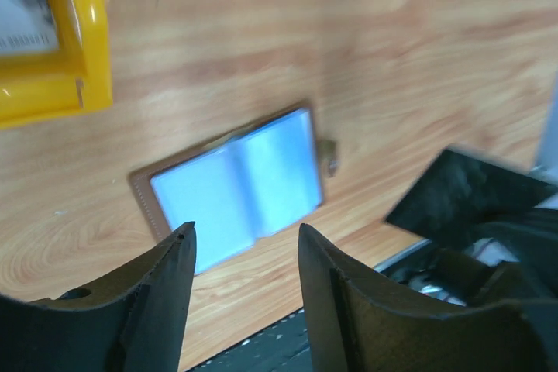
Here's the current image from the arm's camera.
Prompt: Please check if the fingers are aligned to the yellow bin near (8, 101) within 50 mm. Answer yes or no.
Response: No

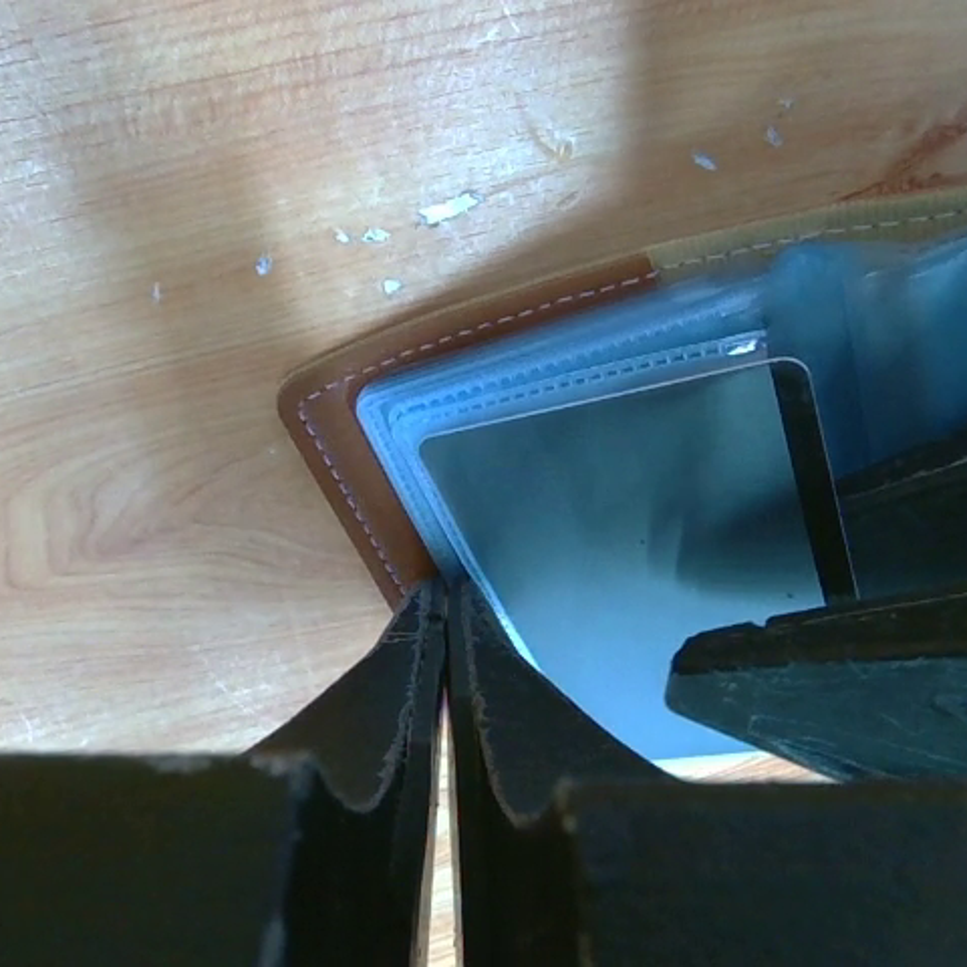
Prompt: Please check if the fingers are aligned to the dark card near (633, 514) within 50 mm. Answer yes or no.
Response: Yes

